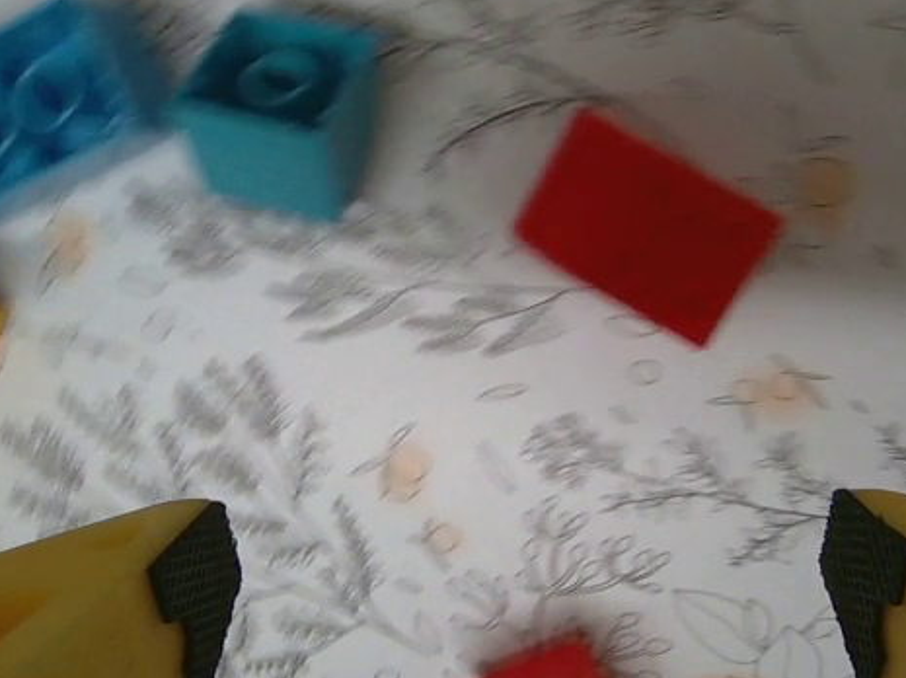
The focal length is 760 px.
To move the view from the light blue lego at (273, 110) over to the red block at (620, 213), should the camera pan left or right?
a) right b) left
a)
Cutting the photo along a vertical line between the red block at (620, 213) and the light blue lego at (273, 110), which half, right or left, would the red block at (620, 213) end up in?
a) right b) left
a)
